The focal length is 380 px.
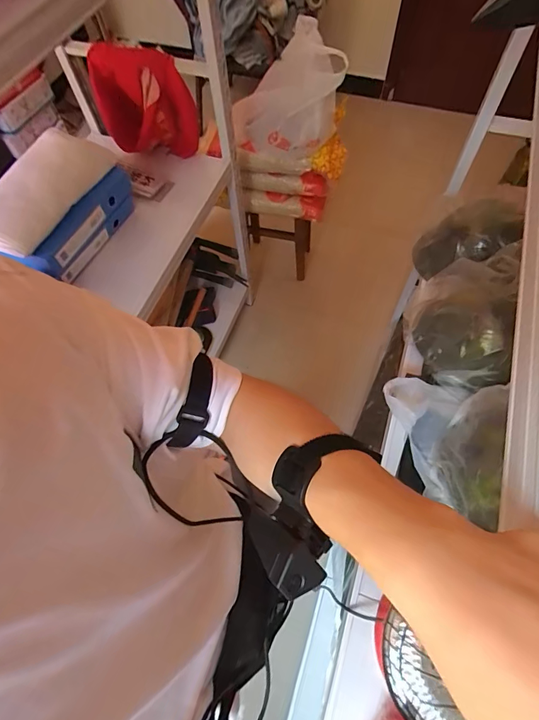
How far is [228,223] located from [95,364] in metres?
1.280

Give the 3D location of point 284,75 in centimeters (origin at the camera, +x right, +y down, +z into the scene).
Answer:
(4.4, -84.9, 115.0)

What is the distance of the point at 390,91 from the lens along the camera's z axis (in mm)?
2061

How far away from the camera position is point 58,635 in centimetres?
22.5

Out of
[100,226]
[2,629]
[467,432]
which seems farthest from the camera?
[100,226]

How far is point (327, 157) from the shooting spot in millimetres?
1237

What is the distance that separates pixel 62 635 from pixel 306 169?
4.416 ft

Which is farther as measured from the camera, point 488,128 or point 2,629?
point 488,128

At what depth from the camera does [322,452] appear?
26.8 centimetres

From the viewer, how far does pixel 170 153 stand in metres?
1.149

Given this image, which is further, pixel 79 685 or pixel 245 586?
pixel 245 586

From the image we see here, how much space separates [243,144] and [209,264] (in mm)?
456

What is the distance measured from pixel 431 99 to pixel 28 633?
2.783 m

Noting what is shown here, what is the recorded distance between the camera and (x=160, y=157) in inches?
44.40

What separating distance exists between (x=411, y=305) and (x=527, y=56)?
460mm

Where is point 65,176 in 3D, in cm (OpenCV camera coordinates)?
(-48.3, -43.2, 90.8)

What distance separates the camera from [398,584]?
0.619 feet

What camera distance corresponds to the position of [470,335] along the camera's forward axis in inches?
27.16

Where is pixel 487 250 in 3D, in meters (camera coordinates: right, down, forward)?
(0.456, -0.228, 0.803)

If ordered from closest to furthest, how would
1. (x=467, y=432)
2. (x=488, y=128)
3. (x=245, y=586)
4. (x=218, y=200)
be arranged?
(x=245, y=586)
(x=467, y=432)
(x=488, y=128)
(x=218, y=200)

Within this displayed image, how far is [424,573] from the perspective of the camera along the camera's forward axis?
7.07 inches

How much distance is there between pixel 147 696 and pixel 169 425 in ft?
0.739

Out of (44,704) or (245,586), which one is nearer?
(44,704)
